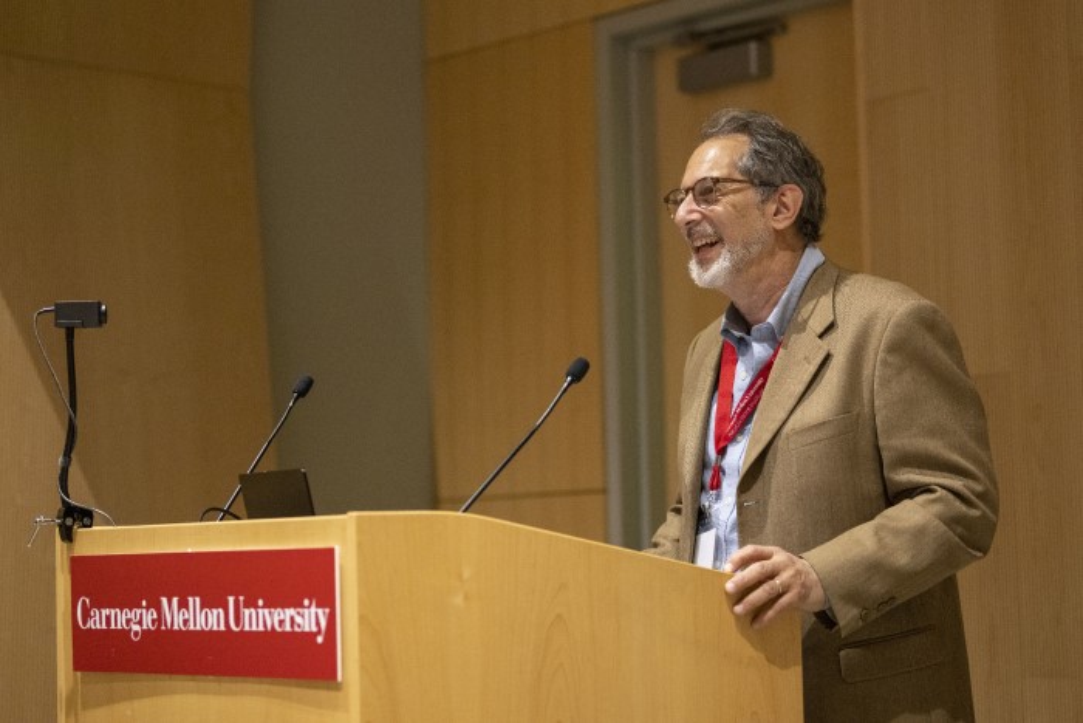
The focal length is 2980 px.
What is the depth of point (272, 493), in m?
4.883
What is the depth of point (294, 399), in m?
5.785
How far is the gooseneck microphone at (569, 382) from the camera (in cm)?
532.0
